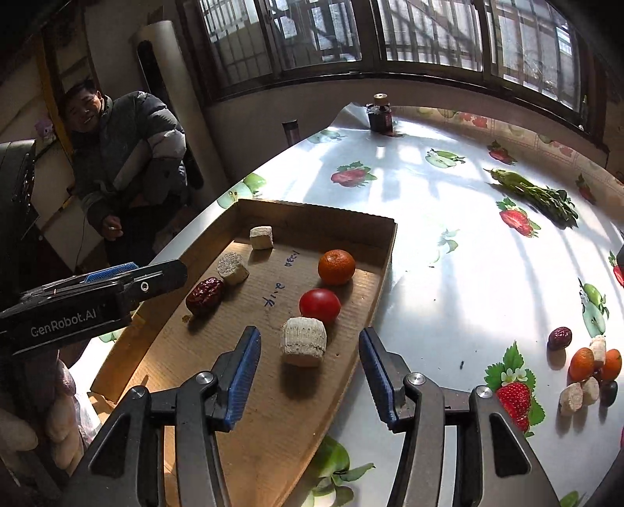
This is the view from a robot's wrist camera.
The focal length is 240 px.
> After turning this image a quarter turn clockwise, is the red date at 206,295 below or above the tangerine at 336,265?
Above
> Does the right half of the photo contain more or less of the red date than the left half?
Less
